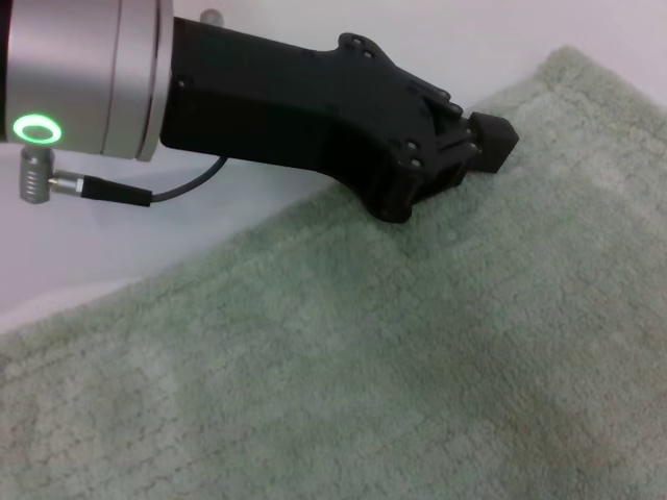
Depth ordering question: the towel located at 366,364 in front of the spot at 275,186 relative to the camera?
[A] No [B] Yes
[B] Yes
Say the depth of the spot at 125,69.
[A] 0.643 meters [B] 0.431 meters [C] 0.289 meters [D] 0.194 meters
[D] 0.194 meters
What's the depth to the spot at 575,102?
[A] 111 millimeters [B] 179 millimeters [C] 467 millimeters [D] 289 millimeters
[D] 289 millimeters
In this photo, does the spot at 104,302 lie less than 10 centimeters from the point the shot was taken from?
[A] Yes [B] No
[B] No
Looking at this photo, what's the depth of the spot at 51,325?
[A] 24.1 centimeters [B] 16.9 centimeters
[A] 24.1 centimeters
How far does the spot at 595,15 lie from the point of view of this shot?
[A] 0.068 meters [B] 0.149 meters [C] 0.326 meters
[C] 0.326 meters
